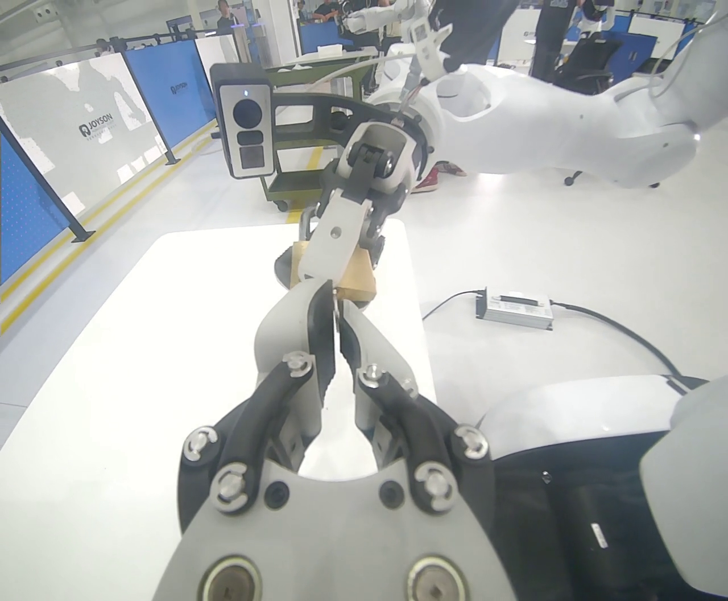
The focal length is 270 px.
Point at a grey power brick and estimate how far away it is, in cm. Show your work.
Position in the image: (514, 309)
Opposite edges: (513, 324), (516, 292)
Apparent span = √((516 - 513)² + (324 - 292)²) = 32 px
Real span ≈ 13.4 cm
Distance = focal length × real span / apparent span = 270 × 13.4 / 32 = 113.1 cm
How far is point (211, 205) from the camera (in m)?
2.165
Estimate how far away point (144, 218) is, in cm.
212.5
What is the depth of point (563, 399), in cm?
55.6
